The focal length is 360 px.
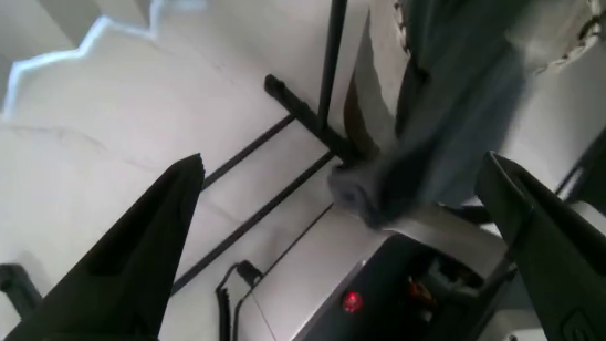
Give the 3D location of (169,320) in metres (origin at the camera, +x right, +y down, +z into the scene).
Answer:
(-0.268, 0.303, 0.726)

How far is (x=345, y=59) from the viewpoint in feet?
3.194

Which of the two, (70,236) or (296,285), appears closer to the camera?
(296,285)

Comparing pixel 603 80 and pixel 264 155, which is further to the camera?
pixel 603 80

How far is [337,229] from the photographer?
0.560 meters

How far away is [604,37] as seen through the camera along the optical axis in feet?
3.501

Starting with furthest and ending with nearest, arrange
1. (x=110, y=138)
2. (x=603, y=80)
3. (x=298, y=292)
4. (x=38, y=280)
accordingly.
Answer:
(x=603, y=80) → (x=110, y=138) → (x=38, y=280) → (x=298, y=292)

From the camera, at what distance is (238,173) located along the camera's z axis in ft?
2.811

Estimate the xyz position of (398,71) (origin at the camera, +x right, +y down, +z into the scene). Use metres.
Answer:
(0.133, -0.137, 0.494)

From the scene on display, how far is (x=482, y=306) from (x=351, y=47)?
2.692 feet

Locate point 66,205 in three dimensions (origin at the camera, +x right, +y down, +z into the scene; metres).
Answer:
(-0.529, 0.078, 0.813)

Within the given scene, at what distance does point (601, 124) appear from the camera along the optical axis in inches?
37.80

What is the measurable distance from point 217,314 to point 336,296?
0.325 m

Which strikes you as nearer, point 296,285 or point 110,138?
point 296,285

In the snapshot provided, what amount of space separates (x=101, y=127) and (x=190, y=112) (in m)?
0.217

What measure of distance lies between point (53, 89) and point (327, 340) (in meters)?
0.903

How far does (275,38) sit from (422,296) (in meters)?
0.776

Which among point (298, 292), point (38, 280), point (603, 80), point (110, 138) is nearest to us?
point (298, 292)

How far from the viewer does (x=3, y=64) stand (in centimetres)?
88.0

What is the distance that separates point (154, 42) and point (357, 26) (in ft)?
1.873

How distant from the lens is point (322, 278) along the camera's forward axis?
0.531m

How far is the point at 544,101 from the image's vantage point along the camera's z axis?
3.210 ft

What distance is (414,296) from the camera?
1.953ft
